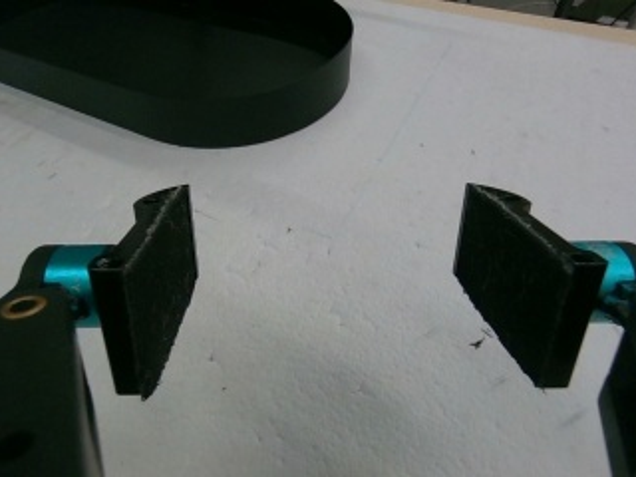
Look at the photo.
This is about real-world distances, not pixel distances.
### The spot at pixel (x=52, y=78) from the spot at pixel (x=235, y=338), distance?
about 19.7 cm

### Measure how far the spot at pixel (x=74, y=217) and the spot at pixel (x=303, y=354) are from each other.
about 12.6 cm

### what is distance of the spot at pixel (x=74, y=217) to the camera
about 19.3 cm

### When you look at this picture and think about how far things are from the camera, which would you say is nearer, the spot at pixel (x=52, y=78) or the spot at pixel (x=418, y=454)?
the spot at pixel (x=418, y=454)

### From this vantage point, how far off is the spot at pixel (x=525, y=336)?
about 8.7 cm

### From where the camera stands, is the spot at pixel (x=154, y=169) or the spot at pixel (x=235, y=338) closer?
the spot at pixel (x=235, y=338)

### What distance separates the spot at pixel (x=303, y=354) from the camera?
about 15.0 cm

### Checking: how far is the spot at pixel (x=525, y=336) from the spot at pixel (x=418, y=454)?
about 6.4 cm

